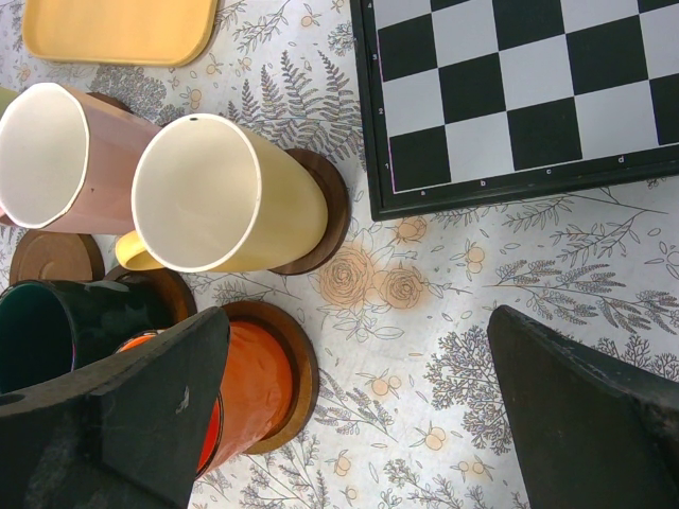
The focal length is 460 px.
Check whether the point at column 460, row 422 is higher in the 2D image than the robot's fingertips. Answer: No.
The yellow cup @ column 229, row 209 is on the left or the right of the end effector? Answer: Hmm, left.
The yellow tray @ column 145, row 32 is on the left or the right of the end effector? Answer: Hmm, left.
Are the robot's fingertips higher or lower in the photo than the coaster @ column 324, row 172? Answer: In the photo, the robot's fingertips appear lower than the coaster @ column 324, row 172.
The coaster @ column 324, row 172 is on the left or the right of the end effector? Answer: Hmm, left.
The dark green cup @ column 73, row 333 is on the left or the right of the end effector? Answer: Hmm, left.
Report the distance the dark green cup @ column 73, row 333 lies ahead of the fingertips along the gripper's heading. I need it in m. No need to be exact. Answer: Estimated 0.06 m.
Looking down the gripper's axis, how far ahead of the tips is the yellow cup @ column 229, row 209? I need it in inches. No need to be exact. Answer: Around 5 in to go.
